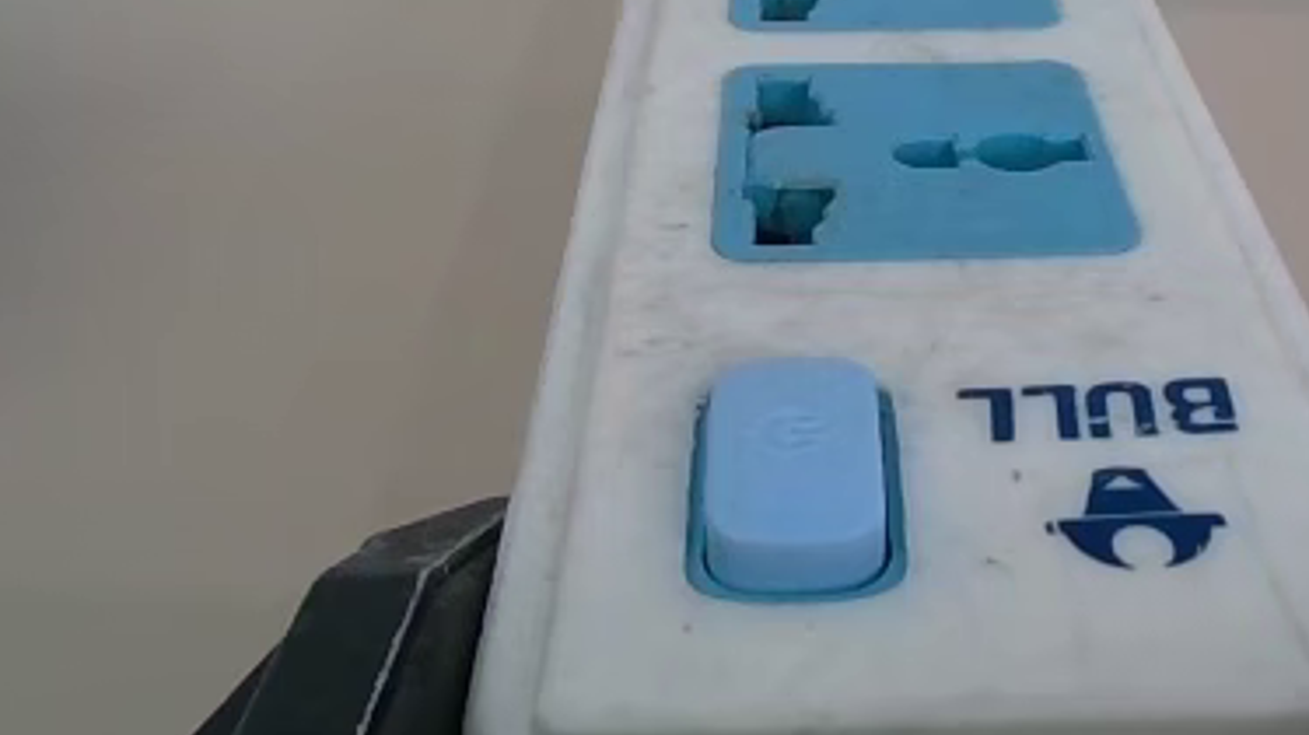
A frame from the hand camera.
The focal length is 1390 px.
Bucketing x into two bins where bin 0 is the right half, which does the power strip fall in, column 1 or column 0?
column 0
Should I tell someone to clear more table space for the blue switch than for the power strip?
no
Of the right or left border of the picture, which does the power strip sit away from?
left
